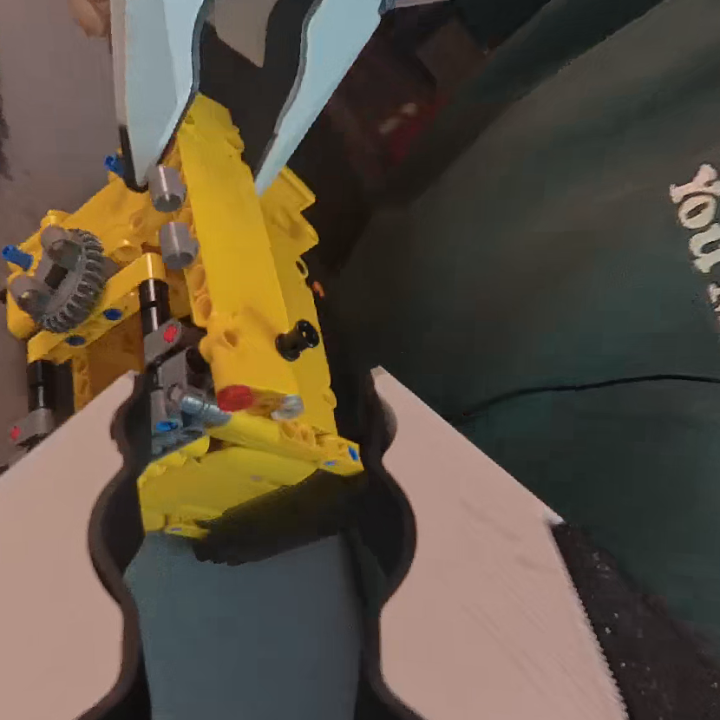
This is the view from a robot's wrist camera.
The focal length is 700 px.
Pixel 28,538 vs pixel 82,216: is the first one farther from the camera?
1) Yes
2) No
2)

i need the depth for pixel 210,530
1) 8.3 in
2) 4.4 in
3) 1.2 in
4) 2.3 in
1)

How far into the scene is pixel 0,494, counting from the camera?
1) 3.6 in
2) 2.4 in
1)

